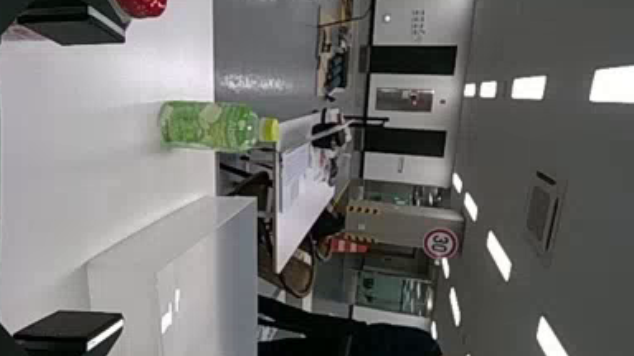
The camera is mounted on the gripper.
[INFO] the bottle located at <220, 126> size along longest axis: 15.3 centimeters
[INFO] the bottle located at <220, 126> grip opening: 5.8 centimeters
[INFO] camera depth of the bottle located at <220, 126>: 44.0 centimeters
